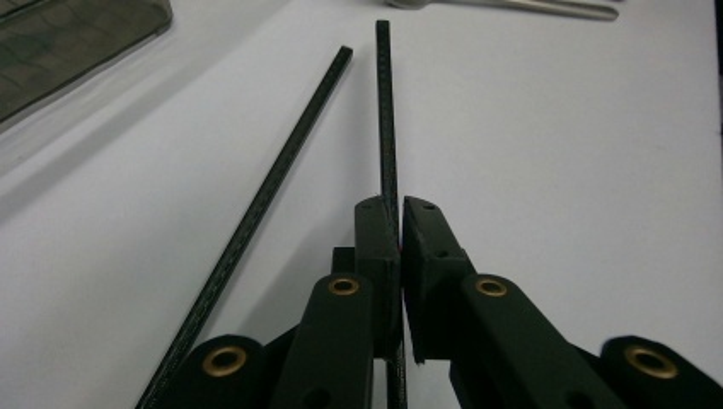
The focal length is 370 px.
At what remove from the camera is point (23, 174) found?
0.13m

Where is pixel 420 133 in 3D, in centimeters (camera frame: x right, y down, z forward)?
(2.6, -3.2, 16.7)

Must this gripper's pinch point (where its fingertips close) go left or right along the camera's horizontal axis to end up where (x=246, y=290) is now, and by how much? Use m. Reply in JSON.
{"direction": "left", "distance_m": 0.047}

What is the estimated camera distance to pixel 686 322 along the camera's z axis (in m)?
0.14

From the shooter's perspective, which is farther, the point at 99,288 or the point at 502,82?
the point at 502,82

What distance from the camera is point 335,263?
0.09 meters

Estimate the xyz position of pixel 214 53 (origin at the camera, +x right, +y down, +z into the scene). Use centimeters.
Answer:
(-6.9, -7.1, 17.2)

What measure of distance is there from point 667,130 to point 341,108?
0.18 m

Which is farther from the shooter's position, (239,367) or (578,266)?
(578,266)

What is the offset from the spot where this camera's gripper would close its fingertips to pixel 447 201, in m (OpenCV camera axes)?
(0.026, -0.009, 0.038)

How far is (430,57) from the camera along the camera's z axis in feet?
0.64

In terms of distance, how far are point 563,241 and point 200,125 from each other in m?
0.16

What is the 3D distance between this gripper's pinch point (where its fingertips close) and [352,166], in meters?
0.05

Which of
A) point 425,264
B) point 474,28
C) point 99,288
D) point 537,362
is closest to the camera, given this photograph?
point 537,362

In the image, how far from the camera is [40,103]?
5.50 inches

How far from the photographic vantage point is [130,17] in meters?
0.15

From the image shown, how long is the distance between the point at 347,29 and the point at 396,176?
100 millimetres

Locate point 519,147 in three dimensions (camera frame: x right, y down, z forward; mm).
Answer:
(74, -27, 173)

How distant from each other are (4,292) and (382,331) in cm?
11.5

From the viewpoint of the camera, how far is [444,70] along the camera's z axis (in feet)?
0.63

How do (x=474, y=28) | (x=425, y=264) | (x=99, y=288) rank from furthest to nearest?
(x=474, y=28)
(x=99, y=288)
(x=425, y=264)

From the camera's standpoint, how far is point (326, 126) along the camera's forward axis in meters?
0.16

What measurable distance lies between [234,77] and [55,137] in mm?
72

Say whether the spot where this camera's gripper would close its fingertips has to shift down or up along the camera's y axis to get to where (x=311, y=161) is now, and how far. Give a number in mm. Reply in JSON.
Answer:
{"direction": "up", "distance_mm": 25}

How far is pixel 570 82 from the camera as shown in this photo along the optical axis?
20.4 cm

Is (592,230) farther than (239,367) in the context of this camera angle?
Yes
